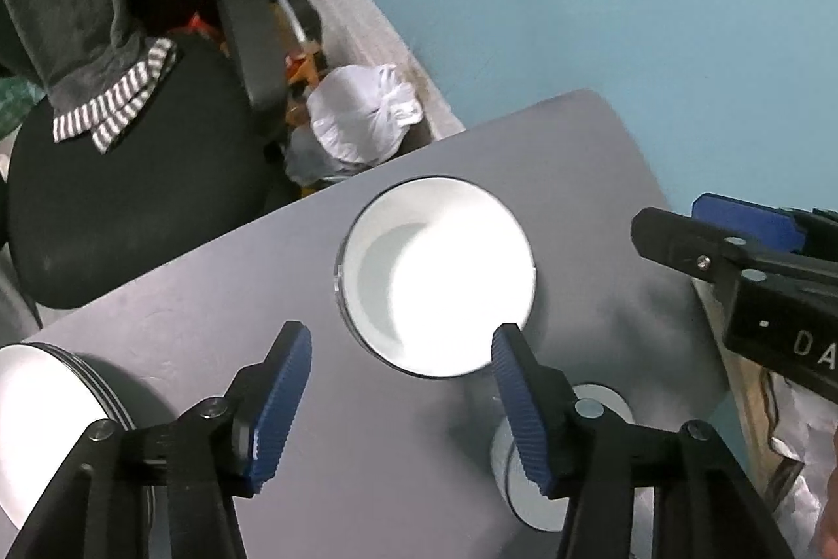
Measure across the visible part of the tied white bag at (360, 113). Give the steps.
True span: about 18.5 cm
Opposite edges: (323, 146), (401, 79)
Apparent span = sqrt((401 - 323)^2 + (146 - 79)^2) = 103 px
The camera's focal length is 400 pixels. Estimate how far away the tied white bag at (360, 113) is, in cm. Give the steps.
Depth = focal length * true span / apparent span = 400 * 18.5 / 103 = 71.8 cm
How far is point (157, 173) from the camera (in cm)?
48.5
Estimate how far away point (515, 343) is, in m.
0.107
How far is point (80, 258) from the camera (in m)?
0.429
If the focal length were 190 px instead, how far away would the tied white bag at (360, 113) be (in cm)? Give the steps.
Depth = focal length * true span / apparent span = 190 * 18.5 / 103 = 34.1 cm
